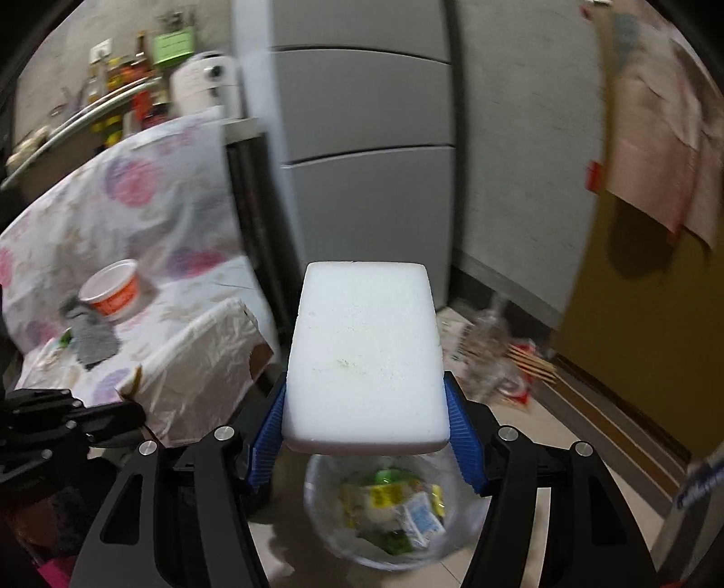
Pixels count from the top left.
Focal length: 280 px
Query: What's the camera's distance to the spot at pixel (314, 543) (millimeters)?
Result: 438 mm
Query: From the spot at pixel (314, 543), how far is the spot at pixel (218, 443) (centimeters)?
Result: 60.6 cm
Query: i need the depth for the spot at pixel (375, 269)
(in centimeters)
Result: 15.0 cm
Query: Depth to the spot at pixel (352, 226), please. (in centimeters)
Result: 65.6 cm
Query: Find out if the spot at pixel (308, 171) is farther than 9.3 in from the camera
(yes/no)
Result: yes
